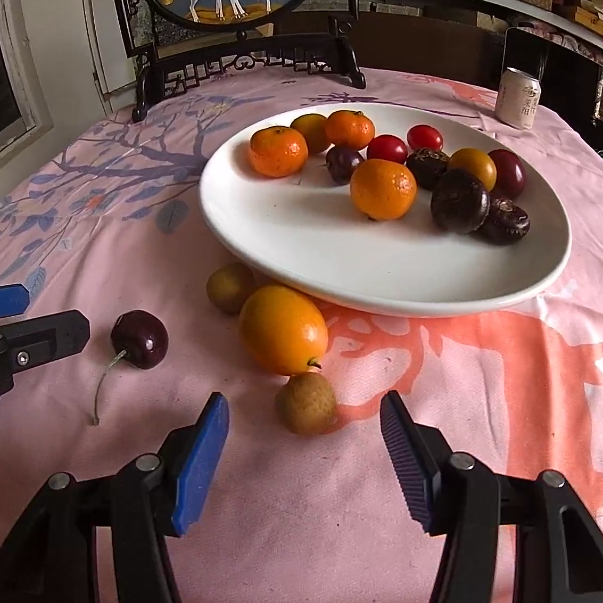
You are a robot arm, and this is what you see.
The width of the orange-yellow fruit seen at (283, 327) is four centimetres.
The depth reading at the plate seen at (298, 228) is twenty centimetres.
